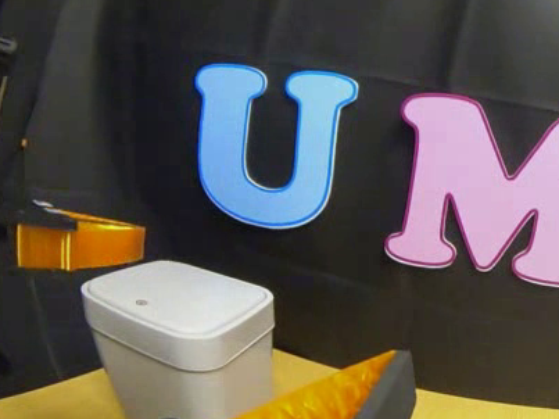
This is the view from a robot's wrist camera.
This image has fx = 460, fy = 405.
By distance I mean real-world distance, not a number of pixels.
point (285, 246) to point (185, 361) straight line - 37.6 centimeters.
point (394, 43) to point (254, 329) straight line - 49.7 centimeters.
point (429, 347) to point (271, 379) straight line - 29.5 centimeters.
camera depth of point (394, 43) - 62.0 centimeters.
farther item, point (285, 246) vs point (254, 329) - Point (285, 246).
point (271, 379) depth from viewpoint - 59.2 centimeters.
